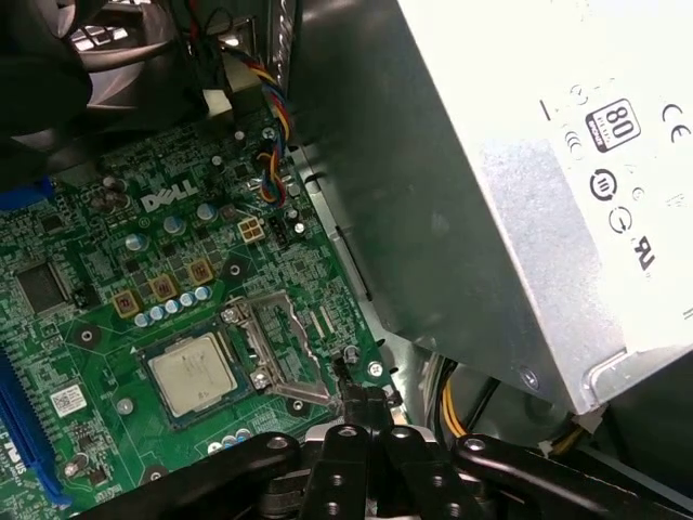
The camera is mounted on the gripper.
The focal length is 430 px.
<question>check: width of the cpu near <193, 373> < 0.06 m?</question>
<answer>yes</answer>
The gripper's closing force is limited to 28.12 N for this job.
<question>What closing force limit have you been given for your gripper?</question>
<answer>My gripper's closing force is limited to 28.12 N.</answer>
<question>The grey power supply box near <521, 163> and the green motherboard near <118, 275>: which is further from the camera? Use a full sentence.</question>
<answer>Of the grey power supply box near <521, 163> and the green motherboard near <118, 275>, the one sitting further away is the green motherboard.</answer>
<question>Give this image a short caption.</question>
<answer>Gripper inside an open Dell computer</answer>
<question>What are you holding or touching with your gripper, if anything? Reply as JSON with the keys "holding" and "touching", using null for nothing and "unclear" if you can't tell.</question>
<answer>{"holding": "unclear", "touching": "unclear"}</answer>
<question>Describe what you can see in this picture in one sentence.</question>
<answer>A black gripper reaches into an open computer, where a green Dell motherboard with an exposed processor sits beside a large silver metal power supply.</answer>
